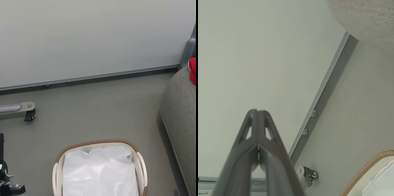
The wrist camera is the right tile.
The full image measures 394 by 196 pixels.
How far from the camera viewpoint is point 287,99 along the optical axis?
2.497ft

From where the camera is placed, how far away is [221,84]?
0.635 m

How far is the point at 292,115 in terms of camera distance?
2.653 ft

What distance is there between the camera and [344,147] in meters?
0.724

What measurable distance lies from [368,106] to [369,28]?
421mm

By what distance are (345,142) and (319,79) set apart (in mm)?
248

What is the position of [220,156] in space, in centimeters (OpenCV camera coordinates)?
(-33.5, 26.2, 78.7)

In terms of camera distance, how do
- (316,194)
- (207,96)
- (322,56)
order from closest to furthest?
1. (207,96)
2. (322,56)
3. (316,194)

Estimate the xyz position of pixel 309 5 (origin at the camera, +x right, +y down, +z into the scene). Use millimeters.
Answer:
(40, -290, 613)

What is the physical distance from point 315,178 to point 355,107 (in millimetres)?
350

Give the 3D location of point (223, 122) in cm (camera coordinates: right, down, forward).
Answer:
(-28.6, 9.9, 71.2)

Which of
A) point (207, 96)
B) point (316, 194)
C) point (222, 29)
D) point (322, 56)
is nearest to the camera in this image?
point (222, 29)

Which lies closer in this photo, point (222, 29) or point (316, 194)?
point (222, 29)

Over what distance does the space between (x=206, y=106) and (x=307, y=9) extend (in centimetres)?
48.5

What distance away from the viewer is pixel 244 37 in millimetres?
589

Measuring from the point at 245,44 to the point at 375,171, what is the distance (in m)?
0.495

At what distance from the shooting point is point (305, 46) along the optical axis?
26.66 inches

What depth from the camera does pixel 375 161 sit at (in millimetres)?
431

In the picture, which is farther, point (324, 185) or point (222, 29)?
point (324, 185)

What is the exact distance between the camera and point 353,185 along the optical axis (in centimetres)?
46.8

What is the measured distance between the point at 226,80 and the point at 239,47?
0.125m

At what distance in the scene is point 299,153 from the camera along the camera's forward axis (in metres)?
0.983

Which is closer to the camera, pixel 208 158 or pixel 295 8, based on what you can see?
pixel 295 8
